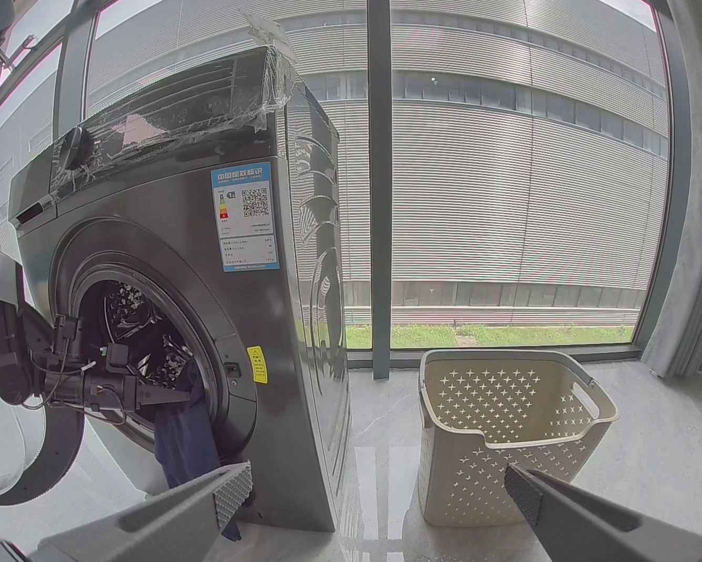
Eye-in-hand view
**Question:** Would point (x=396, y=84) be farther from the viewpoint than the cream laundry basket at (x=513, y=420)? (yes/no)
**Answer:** Yes.

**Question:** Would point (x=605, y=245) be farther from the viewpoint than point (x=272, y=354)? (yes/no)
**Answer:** Yes.

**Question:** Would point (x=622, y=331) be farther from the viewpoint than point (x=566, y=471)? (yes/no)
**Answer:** Yes.

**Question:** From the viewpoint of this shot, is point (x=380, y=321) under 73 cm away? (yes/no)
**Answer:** No.

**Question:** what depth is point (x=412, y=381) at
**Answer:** Approximately 101.5 cm.

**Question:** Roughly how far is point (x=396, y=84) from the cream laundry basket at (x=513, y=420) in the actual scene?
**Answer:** Approximately 109.0 cm.

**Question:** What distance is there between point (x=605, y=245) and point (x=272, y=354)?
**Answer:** Approximately 137.5 cm.

